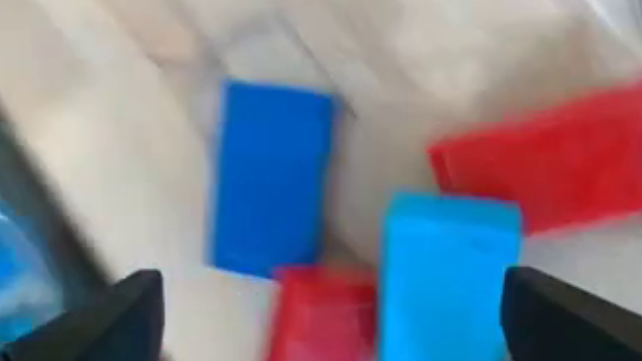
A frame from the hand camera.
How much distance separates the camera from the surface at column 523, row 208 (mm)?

176 millimeters.

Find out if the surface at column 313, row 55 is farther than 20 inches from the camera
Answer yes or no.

No.

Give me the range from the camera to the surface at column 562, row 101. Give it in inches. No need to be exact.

7 inches.

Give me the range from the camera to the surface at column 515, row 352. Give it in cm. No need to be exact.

10 centimeters.

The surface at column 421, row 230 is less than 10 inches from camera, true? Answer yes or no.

Yes.

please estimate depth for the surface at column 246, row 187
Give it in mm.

203 millimeters.

